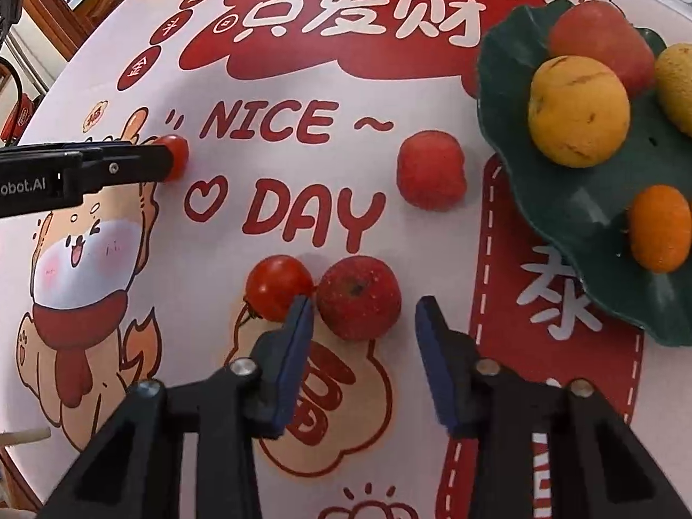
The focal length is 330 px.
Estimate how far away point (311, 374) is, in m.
0.13
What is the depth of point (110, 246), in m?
0.17
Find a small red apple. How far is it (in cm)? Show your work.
Pixel: (358, 294)
Opposite edges: (340, 260), (378, 337)
Size in the image = √((378 − 340)² + (337 − 260)²) = 86 px
Actual size ≈ 3.2 cm
Depth = focal length × actual size / size in the image = 330 × 3.2 / 86 = 12.3 cm
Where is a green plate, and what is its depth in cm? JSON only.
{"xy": [577, 210], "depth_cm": 12.7}
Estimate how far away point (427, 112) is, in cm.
17.1
